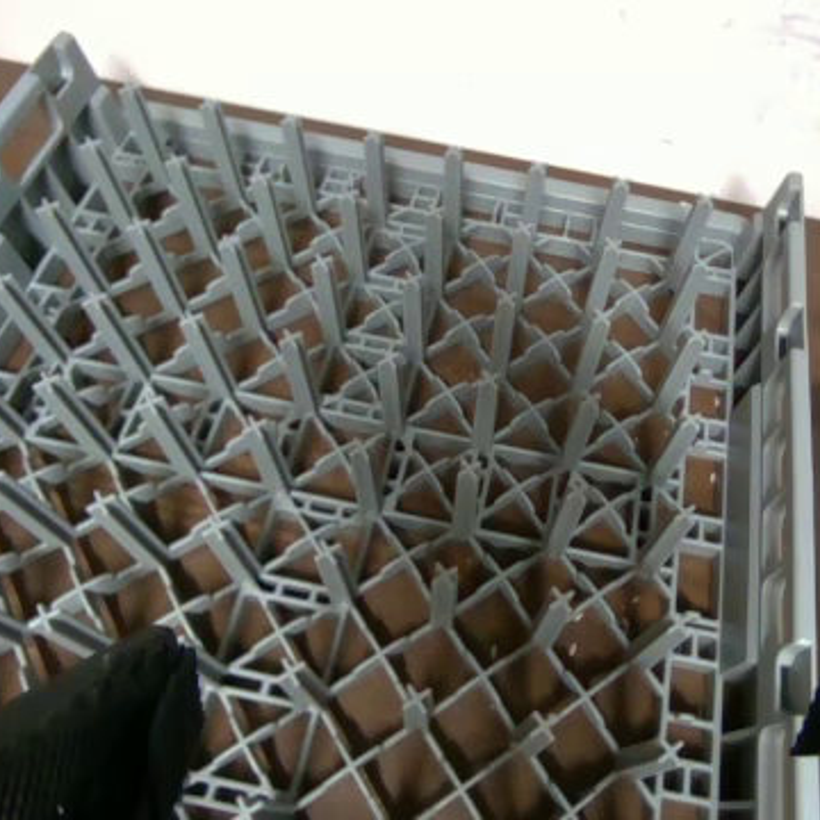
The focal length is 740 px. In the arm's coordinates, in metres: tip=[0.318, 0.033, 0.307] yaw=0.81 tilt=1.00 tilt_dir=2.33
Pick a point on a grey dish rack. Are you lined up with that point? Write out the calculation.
Grey dish rack: at (329, 399)
Spot straight below the gripper: (437, 804)
Error right in the picture ≈ -0.078 m
Error up in the picture ≈ 0.220 m
Picture right, in the arm's axes = (cos(yaw), sin(yaw)) = (cos(0.81), sin(0.81)) = (0.689, 0.724)
Picture up, in the arm's axes = (-sin(yaw), cos(yaw)) = (-0.724, 0.689)
Move = error right × picture right + error up × picture up = -0.078 × (0.689, 0.724) + 0.220 × (-0.724, 0.689) = (-0.213, 0.095) m
New position = tip + move = (0.318, 0.033) + (-0.213, 0.095) = (0.105, 0.128) m
Length of the move = √((-0.213)² + 0.095²) = 0.233 m
Lined up (within 0.02 m)? 0.233 ≥ 0.02, so no
